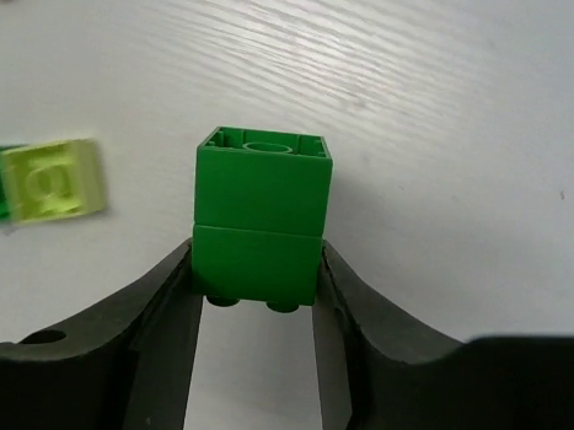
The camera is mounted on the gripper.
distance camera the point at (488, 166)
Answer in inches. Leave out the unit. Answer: 8
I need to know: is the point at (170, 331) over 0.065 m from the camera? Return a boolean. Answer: true
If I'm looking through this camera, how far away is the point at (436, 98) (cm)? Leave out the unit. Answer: 20
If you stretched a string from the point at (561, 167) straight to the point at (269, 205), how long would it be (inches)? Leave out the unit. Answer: 6
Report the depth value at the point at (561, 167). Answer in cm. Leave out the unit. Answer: 20
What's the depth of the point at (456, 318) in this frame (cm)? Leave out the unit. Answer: 21
